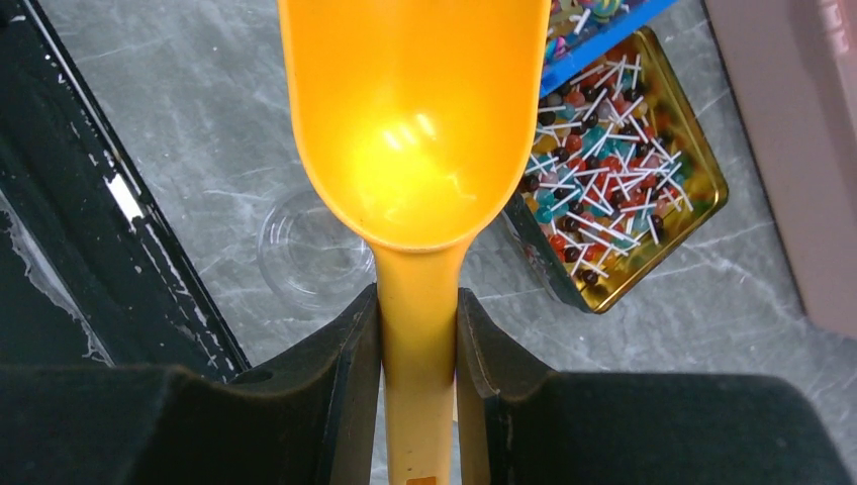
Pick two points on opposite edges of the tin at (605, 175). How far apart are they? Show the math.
Real span ≈ 18.8 cm
Edges: (524, 249), (688, 101)
Span in the image = √((688 - 524)² + (249 - 101)²) = 221 px
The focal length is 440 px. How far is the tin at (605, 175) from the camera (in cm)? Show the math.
Distance from the camera = focal length × real span / span in the image = 440 × 18.8 / 221 = 37.4 cm
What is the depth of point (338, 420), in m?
0.07
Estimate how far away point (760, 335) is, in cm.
47.0
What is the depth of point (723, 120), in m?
0.44
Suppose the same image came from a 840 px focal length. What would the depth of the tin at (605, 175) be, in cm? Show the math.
Distance from the camera = focal length × real span / span in the image = 840 × 18.8 / 221 = 71.5 cm
